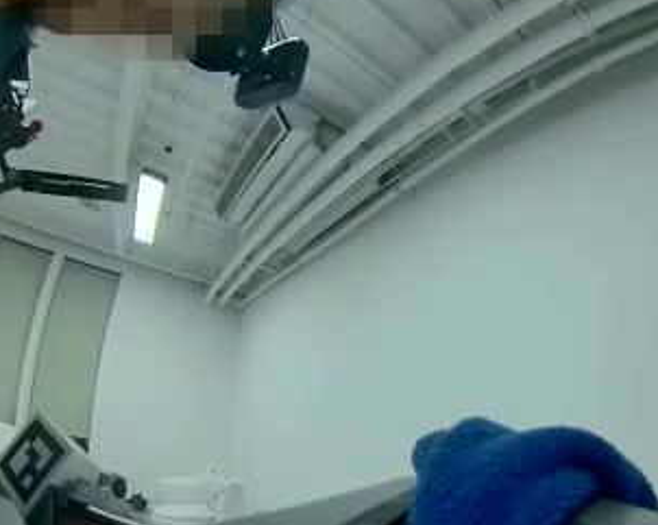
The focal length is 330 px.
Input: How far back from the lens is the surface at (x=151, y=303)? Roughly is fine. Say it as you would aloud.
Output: fourteen feet
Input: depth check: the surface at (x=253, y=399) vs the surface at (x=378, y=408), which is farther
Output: the surface at (x=253, y=399)
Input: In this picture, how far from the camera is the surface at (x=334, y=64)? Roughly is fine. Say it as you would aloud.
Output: six feet
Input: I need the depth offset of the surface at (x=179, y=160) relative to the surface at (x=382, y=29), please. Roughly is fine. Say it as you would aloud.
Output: four feet
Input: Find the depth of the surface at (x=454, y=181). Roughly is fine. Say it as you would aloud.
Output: five feet
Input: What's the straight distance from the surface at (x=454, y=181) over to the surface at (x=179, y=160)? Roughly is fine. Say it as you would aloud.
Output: seven feet
